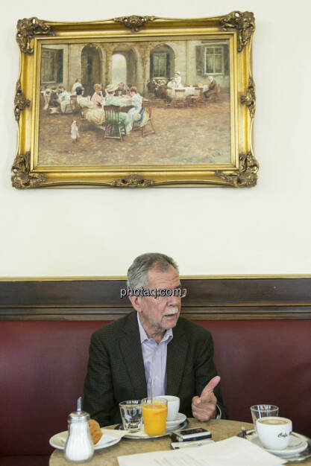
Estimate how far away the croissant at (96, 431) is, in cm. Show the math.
Opposite edges: (90, 419), (97, 443)
Real size ≈ 7.7 cm
Apparent size = √((97 - 90)² + (443 - 419)²) = 25 px
Focal length ≈ 470 px
Distance from the camera = focal length · real size / apparent size = 470 · 7.7 / 25 = 144.8 cm
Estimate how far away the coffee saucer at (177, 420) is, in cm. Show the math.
Opposite edges: (166, 427), (186, 416)
Real size ≈ 7.9 cm
Apparent size = √((186 - 166)² + (427 - 416)²) = 23 px
Distance from the camera = focal length · real size / apparent size = 470 · 7.9 / 23 = 161.4 cm
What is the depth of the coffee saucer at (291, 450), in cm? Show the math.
Opposite edges: (247, 438), (309, 439)
Real size ≈ 18.2 cm
Apparent size = √((309 - 247)² + (439 - 438)²) = 62 px
Distance from the camera = focal length · real size / apparent size = 470 · 18.2 / 62 = 138.0 cm
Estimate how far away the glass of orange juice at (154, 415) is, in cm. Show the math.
Opposite edges: (154, 398), (154, 436)
Real size ≈ 12.1 cm
Apparent size = 436 - 398 = 38 px
Distance from the camera = focal length · real size / apparent size = 470 · 12.1 / 38 = 149.7 cm
